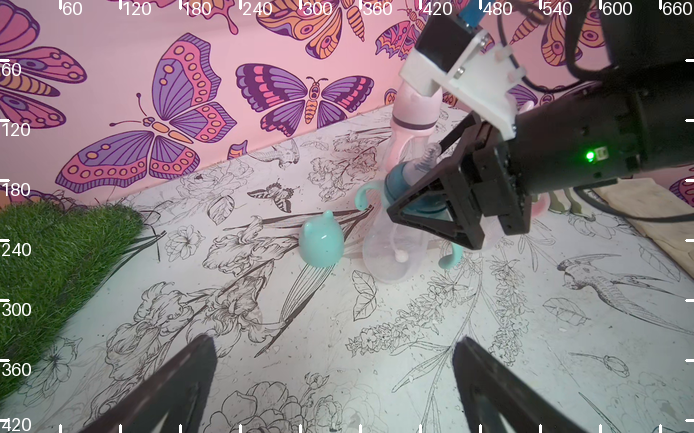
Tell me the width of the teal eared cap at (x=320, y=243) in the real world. ~0.066 meters
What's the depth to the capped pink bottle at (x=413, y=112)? ~0.343 meters
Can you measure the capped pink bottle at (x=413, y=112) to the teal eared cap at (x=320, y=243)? ~0.216 meters
